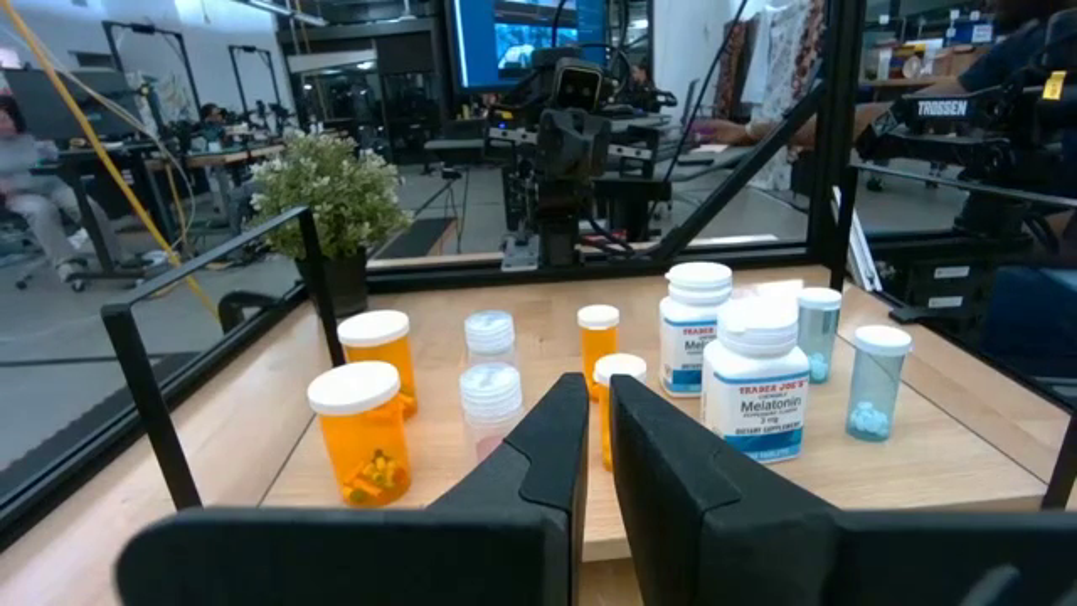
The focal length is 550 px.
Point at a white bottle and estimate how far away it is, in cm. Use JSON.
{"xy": [758, 364], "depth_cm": 27.2}
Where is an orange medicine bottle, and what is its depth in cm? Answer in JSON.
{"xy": [354, 396], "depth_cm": 26.6}
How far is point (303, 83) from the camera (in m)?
4.396
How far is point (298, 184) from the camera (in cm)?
59.3
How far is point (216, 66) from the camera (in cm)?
436.6
